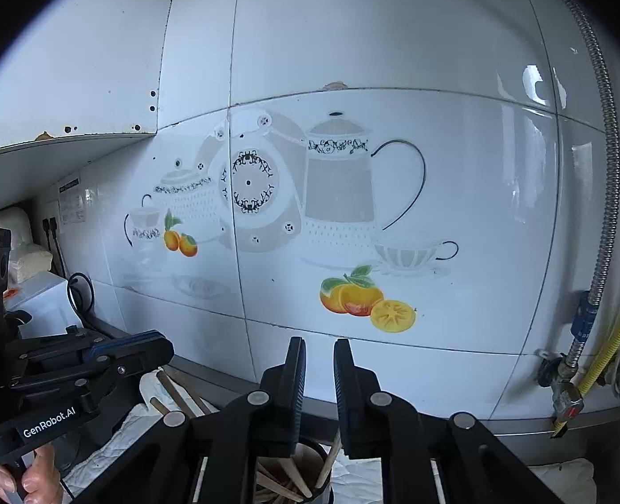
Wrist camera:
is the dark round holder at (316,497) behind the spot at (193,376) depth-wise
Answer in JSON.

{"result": false}

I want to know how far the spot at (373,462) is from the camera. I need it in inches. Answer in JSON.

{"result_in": 11.1}

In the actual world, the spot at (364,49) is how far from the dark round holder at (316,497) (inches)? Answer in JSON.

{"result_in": 17.2}

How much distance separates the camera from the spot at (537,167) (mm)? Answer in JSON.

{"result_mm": 173}

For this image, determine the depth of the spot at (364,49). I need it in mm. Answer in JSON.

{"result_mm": 199}

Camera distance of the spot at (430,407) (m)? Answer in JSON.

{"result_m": 0.273}

